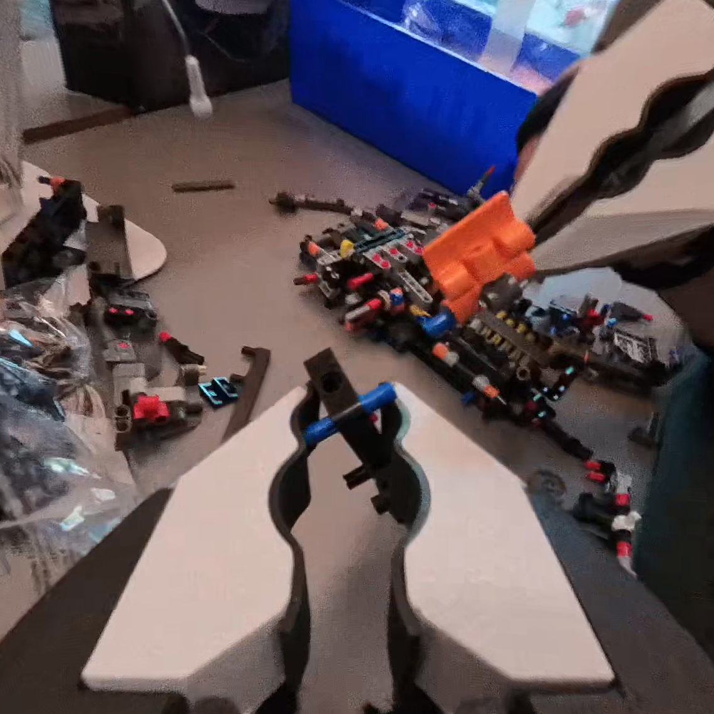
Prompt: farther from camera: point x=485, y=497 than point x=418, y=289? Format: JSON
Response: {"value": false}

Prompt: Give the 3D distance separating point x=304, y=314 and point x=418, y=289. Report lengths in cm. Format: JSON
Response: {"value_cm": 7.6}

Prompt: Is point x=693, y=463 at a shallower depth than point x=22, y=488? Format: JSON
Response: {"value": false}

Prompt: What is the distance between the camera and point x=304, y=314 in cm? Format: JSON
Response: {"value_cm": 33.9}

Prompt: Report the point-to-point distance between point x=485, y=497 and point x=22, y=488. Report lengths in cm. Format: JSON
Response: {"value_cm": 17.0}

